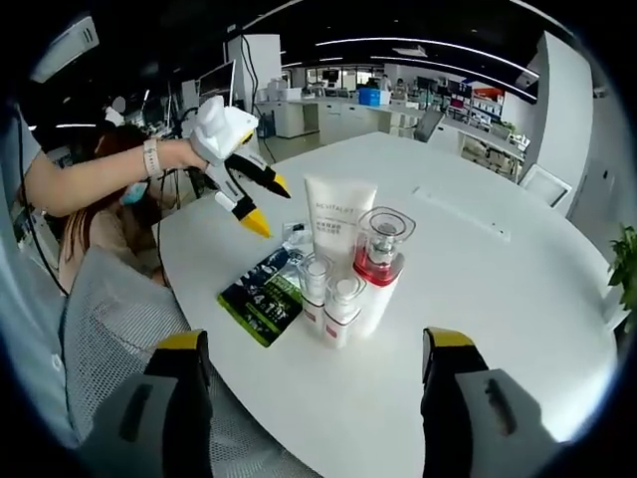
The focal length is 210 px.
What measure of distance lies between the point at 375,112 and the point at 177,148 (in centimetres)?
276.1

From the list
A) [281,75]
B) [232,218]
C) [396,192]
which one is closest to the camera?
[232,218]

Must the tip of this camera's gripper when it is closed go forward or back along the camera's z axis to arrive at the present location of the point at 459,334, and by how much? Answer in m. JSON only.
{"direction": "back", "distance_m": 0.044}

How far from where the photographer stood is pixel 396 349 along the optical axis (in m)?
0.219

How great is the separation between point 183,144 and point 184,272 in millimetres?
221

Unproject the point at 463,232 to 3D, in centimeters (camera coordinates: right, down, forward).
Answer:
(32.1, -1.3, 37.8)

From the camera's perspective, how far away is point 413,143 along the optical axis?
880 mm

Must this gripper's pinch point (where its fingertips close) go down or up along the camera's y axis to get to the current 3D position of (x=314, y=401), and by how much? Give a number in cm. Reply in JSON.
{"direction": "down", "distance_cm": 12.2}

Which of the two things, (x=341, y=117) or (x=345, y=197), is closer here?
(x=345, y=197)

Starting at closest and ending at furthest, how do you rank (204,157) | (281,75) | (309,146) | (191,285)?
(204,157)
(191,285)
(309,146)
(281,75)

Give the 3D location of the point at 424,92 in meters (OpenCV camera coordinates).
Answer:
(2.583, -3.497, 3.610)

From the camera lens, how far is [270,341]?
235mm

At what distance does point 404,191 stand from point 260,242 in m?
0.381

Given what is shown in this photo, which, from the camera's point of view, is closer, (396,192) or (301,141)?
(396,192)

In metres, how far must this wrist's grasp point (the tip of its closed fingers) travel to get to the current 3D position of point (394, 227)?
0.080

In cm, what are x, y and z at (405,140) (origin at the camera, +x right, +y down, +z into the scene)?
(45.3, -49.6, 91.6)

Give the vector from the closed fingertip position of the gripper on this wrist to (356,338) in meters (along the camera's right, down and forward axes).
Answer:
(0.038, 0.067, 0.107)

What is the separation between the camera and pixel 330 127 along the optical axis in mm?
2787

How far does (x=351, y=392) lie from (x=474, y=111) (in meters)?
5.258

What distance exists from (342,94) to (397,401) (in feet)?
18.226

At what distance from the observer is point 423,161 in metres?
0.686

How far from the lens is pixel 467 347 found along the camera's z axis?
71 mm

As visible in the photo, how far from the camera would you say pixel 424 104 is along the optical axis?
3.792m

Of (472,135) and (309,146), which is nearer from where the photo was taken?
(472,135)

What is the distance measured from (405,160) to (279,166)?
0.452m

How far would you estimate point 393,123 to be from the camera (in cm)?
248.6

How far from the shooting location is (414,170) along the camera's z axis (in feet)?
2.024
